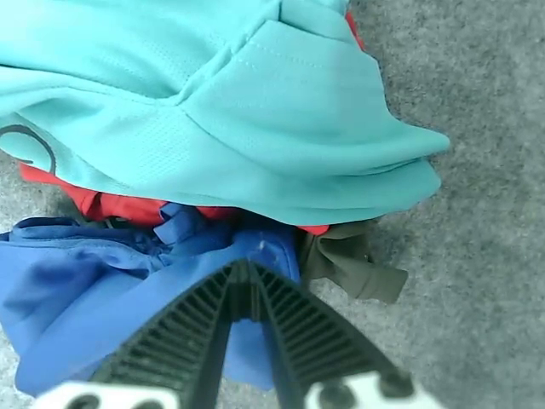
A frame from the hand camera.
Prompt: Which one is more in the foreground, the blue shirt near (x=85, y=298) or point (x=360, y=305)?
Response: The blue shirt near (x=85, y=298)

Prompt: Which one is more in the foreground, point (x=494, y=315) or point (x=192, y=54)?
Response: Point (x=192, y=54)

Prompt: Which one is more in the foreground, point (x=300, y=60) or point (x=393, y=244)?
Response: Point (x=300, y=60)

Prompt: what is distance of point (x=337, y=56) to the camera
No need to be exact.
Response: 14 cm

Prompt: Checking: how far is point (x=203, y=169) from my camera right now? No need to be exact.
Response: 14 cm

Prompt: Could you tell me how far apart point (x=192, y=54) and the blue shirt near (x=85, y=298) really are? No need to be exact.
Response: 13 cm

